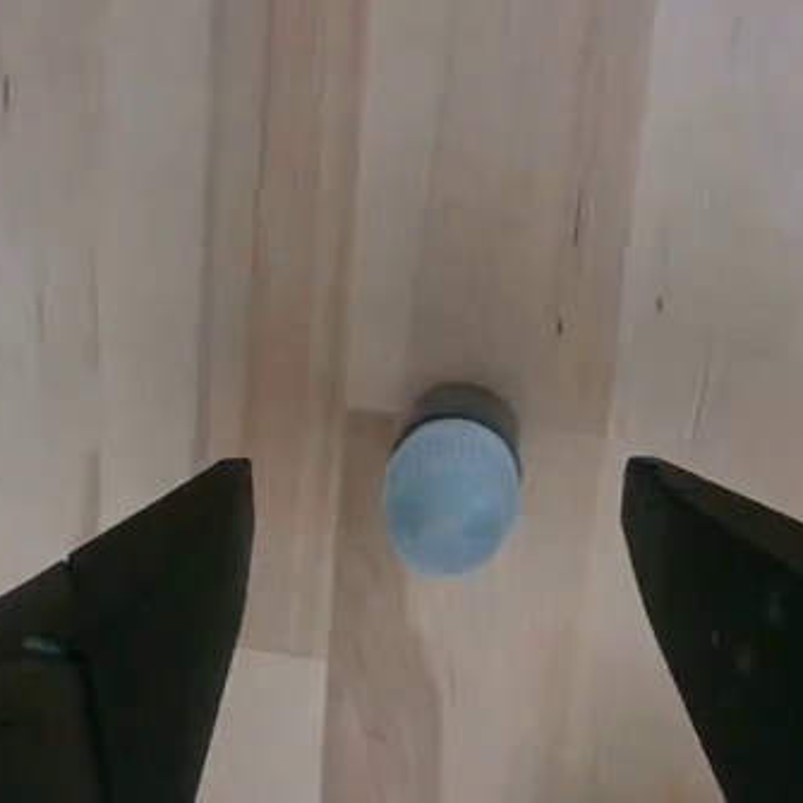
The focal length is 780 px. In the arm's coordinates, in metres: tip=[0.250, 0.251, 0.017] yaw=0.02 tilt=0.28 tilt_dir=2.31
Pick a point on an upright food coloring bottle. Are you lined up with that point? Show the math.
Upright food coloring bottle: pixel (451, 490)
Going straight down, the gripper lands at: (457, 505)
Offset right in the image ≈ 0.001 m
Offset up in the image ≈ 0.007 m
Image right, in the arm's axes = (cos(yaw), sin(yaw)) = (cos(0.02), sin(0.02)) = (1.000, 0.020)
Image up, in the arm's axes = (-sin(yaw), cos(yaw)) = (-0.020, 1.000)
Move = offset right · image right + offset up · image up = 0.001 · (1.000, 0.020) + 0.007 · (-0.020, 1.000) = (0.001, 0.007) m
Goal = tip + move = (0.250, 0.251) + (0.001, 0.007) = (0.251, 0.258) m
Distance to move = √(0.001² + 0.007²) = 0.007 m
Lined up (within 0.02 m)? 0.007 < 0.02, so yes
